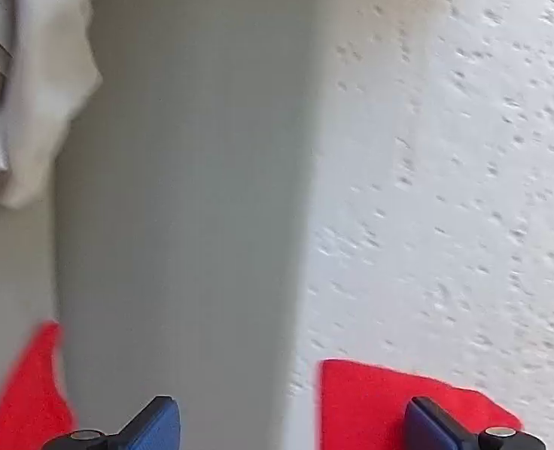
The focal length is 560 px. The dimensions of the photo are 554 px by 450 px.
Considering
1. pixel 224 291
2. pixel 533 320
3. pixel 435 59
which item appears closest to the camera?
pixel 224 291

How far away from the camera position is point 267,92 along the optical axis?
0.53 metres

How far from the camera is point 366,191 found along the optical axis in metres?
0.69

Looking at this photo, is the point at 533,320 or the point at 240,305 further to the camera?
the point at 533,320

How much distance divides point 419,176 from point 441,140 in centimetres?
5.4

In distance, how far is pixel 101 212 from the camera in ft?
1.59

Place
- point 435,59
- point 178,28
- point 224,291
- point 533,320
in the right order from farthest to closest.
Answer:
point 533,320 → point 435,59 → point 224,291 → point 178,28

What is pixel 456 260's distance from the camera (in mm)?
714

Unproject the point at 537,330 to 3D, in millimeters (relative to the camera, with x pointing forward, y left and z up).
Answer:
(745, -381, -150)

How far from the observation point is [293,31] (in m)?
0.53

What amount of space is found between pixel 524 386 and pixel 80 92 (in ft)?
2.42

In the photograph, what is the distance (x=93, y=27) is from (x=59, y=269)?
215 millimetres

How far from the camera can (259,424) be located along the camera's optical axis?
62.3cm

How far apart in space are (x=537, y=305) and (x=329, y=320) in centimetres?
30.6

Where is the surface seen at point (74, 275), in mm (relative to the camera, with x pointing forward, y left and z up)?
(486, 185, -43)

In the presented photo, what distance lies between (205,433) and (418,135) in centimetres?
43.7

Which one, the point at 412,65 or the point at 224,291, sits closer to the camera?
the point at 224,291

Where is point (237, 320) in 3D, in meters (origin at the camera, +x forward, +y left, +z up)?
(0.575, 0.041, -0.099)

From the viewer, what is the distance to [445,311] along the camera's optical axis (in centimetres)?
73.0

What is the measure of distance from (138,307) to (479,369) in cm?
50.4

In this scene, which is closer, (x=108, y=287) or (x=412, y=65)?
(x=108, y=287)

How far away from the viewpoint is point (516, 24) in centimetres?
64.5

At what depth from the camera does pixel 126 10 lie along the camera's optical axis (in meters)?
0.45
